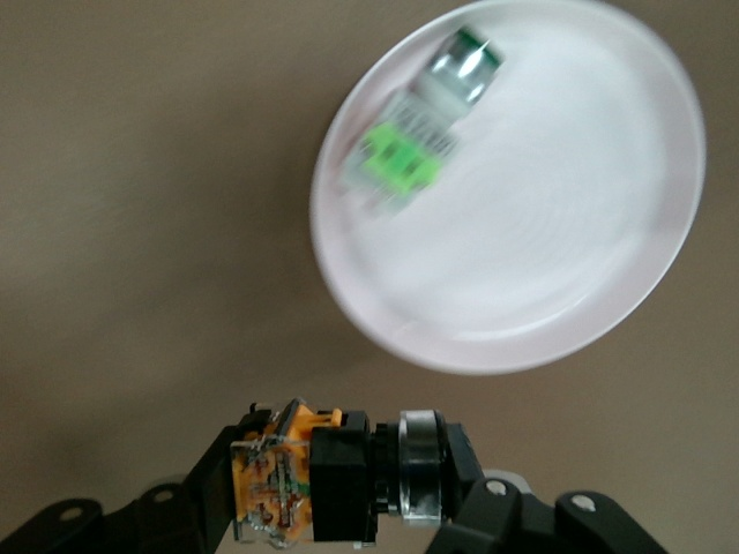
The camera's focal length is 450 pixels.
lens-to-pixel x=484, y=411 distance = 30 cm.
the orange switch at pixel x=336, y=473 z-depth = 13 cm.
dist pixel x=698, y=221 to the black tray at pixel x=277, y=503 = No black tray in view.
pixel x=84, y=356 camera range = 27 cm.
